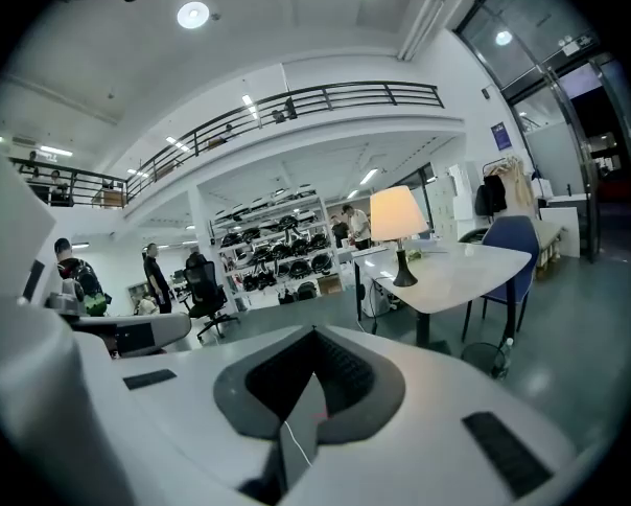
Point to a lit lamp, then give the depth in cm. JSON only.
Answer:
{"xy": [398, 214], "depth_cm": 47.6}

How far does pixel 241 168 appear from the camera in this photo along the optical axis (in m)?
2.25

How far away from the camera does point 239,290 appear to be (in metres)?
2.75

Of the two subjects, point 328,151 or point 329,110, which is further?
point 328,151

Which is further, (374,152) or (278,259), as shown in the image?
(374,152)

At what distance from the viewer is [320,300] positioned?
2374 millimetres

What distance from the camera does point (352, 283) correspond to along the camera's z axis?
2.69 m

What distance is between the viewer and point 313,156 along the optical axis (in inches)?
116.92

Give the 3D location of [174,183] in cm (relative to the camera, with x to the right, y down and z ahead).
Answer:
(-258.3, -126.6, 219.1)

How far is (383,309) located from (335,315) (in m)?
0.58

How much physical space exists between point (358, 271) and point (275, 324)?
4.326 ft

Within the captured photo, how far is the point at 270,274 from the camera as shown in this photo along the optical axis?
2.63 meters

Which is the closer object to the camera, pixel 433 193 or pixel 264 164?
pixel 264 164

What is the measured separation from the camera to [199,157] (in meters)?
2.04

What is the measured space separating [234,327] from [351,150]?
396.0 centimetres

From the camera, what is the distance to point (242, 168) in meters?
2.26

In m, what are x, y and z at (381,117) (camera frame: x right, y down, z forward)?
(1.079, -2.185, 1.974)

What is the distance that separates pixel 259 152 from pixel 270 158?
7.48 inches
